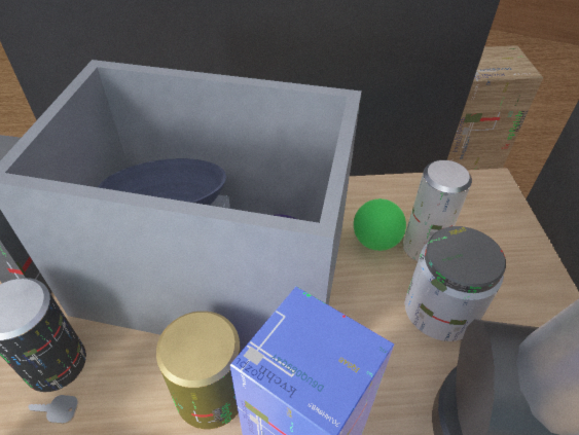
Tell me if the can seen at (31, 334) is nearer to the camera than 30 centimeters. True or false?
False.
What is the true 3D distance from the ball seen at (380, 224) to the surface at (41, 218)?
About 37.0 centimeters.
Calculate the distance from the key seen at (58, 408) to the can seen at (31, 334).
About 11.1 centimeters.
If I drew a straight line from the surface at (131, 156) to the surface at (302, 410), how long would it be?
About 44.0 centimeters.
So how far away from us is the key seen at (58, 408) in this picture?
About 49.2 centimeters.
